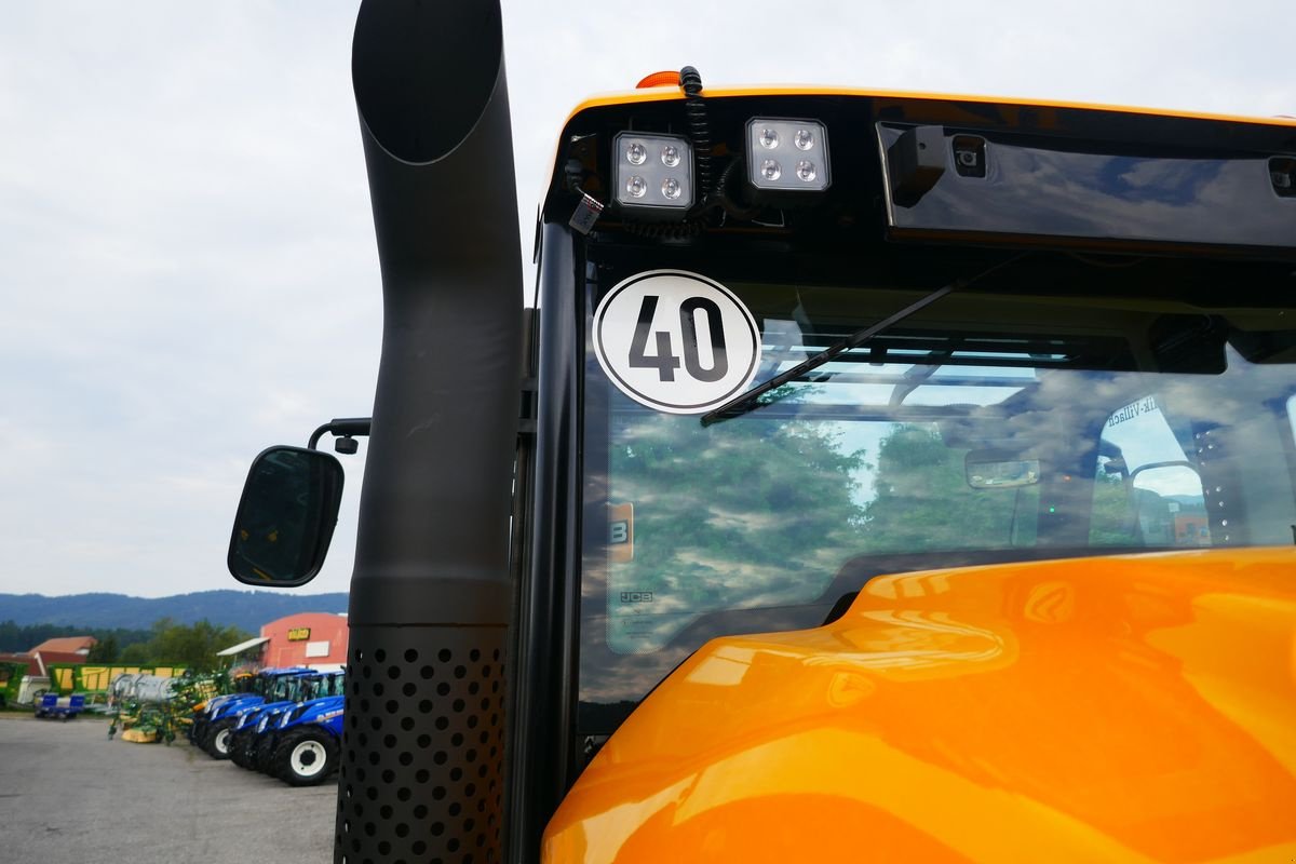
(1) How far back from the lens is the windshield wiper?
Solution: ~1.51 meters
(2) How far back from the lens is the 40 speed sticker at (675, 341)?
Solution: ~1.48 meters
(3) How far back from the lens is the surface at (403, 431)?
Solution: ~1.23 meters
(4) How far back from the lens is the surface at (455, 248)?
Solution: ~1.24 meters
